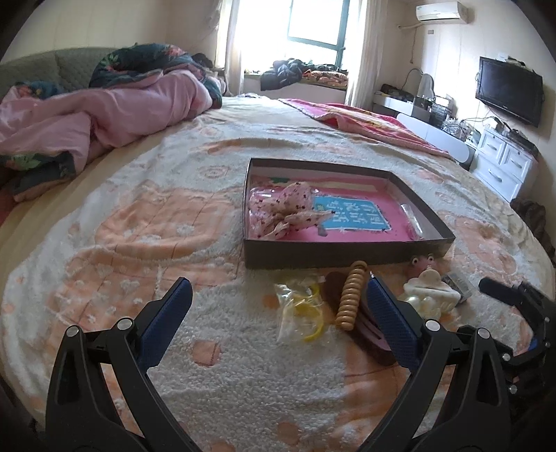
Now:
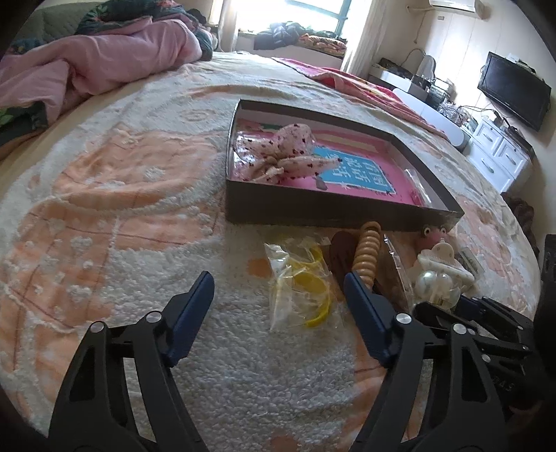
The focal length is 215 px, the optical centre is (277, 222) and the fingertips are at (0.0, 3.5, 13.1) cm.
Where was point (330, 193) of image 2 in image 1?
[325, 242]
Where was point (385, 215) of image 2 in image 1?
[376, 252]
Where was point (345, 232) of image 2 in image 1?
[337, 272]
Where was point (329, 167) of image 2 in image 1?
[325, 218]
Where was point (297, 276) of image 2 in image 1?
[297, 306]
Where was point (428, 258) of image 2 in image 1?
[413, 286]
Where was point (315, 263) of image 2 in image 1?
[312, 296]
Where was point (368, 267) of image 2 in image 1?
[353, 298]
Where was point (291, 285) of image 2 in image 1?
[293, 312]
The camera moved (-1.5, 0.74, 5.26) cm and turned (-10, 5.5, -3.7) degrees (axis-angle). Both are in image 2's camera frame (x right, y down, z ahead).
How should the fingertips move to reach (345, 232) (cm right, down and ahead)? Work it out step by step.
In image 1: (337, 272)
Lens distortion: small
Corrected for the turn = (337, 272) rotated by (10, -5.5, 3.7) degrees = (312, 236)
Parallax in x = 312 - 345 = -33 px
Pixels from centre = 312 - 277 = 35 px
Depth = (focal length · move right - pixels from centre · move ahead) / parallax = (215 · (-1.5) - 35 · 5.26) / (-33) = (-322.5 - 184.1) / (-33) = -506.6 / (-33) = 15.4 cm
Right of the camera ≈ 5.1 cm
Down from the camera ≈ 0.8 cm
From the fingertips = (right, down, depth) - fingertips = (5.1, 0.8, 15.4) - (0.0, 3.5, 13.1) = (5.1, -2.7, 2.3) cm
Would the fingertips close on that exact spot? no
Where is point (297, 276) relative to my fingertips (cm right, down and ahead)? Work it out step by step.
In image 1: (297, 306)
Lens distortion: small
Corrected for the turn = (297, 306) rotated by (10, -5.5, 3.7) degrees = (272, 265)
Parallax in x = 272 - 297 = -25 px
Pixels from centre = 272 - 277 = -5 px
Depth = (focal length · move right - pixels from centre · move ahead) / parallax = (215 · (-1.5) - (-5) · 5.26) / (-25) = (-322.5 - (-26.3)) / (-25) = -296.2 / (-25) = 11.8 cm
Right of the camera ≈ 1.2 cm
Down from the camera ≈ 3.1 cm
From the fingertips = (right, down, depth) - fingertips = (1.2, 3.1, 11.8) - (0.0, 3.5, 13.1) = (1.2, -0.4, -1.3) cm
Would the fingertips close on that exact spot? yes
